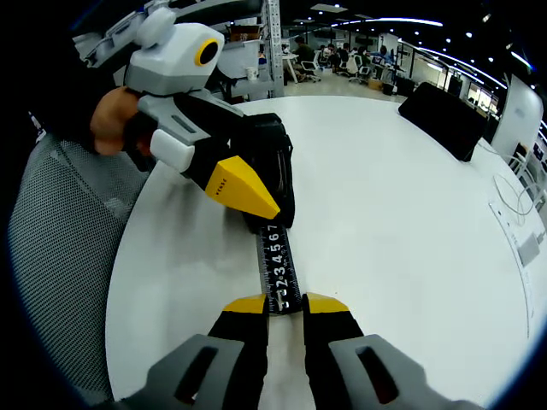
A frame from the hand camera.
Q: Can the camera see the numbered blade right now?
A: Yes
